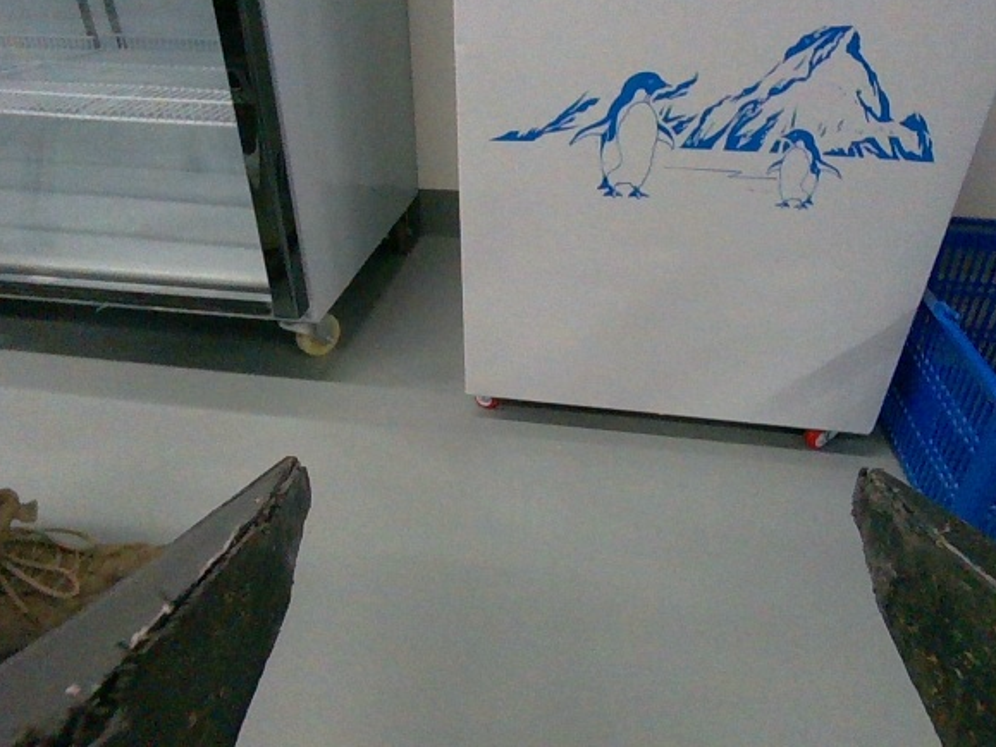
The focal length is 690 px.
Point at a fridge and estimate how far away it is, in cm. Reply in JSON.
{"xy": [726, 179], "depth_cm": 70.9}
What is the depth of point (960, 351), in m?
0.720
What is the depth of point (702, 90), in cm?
66.6
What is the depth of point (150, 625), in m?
0.065
